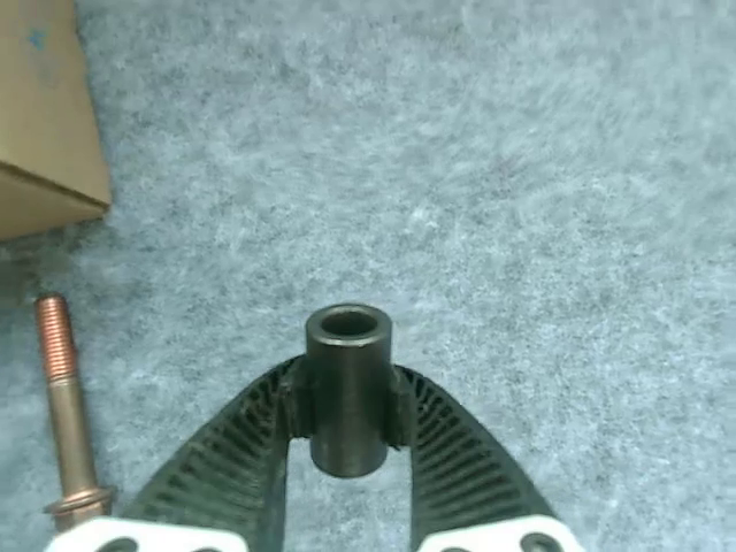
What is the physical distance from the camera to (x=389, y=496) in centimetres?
16.6

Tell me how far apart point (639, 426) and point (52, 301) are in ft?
0.635

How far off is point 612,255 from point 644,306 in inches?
0.74

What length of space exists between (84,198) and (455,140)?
12.0 cm

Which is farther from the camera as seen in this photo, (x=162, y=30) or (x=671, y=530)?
(x=162, y=30)

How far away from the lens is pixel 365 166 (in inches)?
6.85

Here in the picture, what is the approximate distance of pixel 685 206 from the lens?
167 mm

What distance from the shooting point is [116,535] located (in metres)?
0.071

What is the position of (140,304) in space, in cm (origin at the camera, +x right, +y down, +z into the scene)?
(-8.1, 0.9, 17.5)

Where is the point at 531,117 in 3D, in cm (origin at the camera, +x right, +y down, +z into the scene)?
(5.0, -5.3, 17.2)

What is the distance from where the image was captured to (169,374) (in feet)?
0.566

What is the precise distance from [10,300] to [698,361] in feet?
0.749

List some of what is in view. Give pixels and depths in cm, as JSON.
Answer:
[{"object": "sleeve", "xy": [346, 419], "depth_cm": 11.1}]

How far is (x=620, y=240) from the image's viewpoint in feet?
0.548

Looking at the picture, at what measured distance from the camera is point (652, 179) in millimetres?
168

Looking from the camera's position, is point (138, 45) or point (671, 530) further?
point (138, 45)

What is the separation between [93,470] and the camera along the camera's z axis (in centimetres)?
16.7
